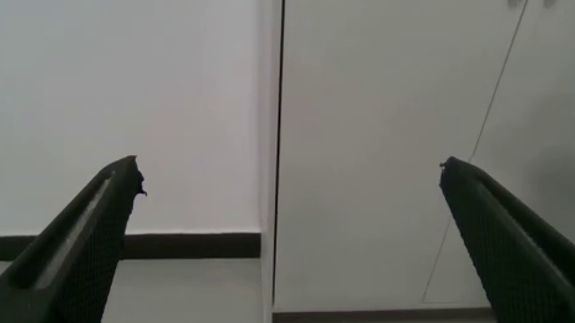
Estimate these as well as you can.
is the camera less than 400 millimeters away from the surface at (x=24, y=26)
no

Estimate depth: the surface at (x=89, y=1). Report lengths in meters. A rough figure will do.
around 0.66 meters

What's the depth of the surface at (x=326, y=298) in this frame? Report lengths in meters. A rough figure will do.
around 0.66 meters

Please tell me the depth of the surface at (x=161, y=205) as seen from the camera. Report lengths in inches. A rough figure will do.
around 33 inches

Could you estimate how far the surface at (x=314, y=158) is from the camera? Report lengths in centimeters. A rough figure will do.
around 52 centimeters

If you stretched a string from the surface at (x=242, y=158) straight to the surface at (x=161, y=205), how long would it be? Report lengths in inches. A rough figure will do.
around 8 inches

